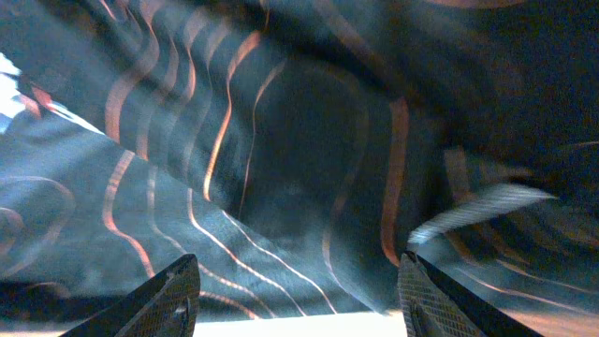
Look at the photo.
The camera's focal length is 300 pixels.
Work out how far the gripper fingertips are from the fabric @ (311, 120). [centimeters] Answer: about 5.5cm
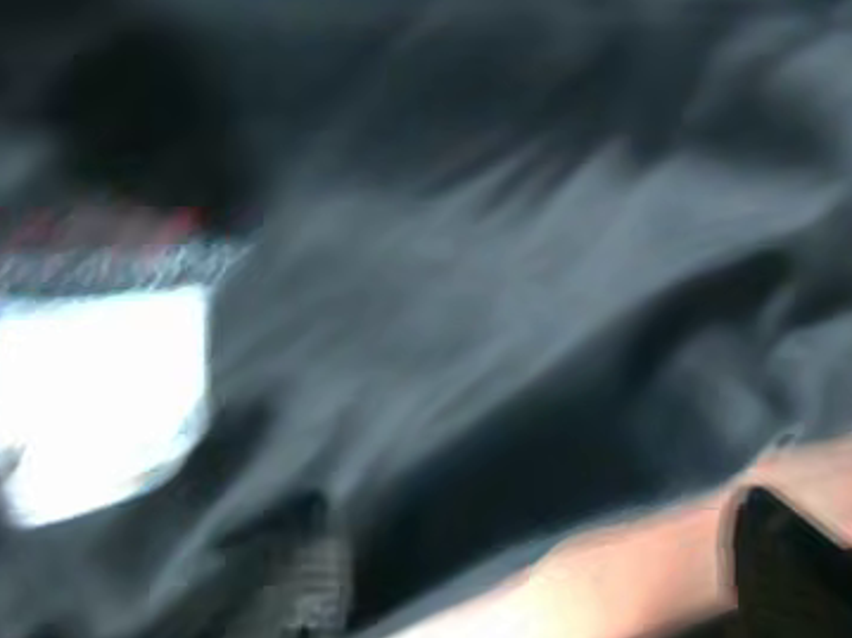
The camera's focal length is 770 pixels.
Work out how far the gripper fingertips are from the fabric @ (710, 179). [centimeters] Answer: about 9.5cm
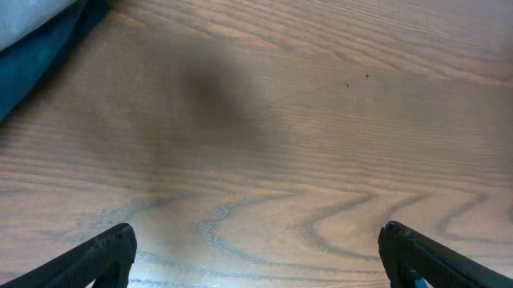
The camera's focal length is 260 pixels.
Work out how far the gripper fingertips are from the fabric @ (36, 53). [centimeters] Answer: about 22.0cm
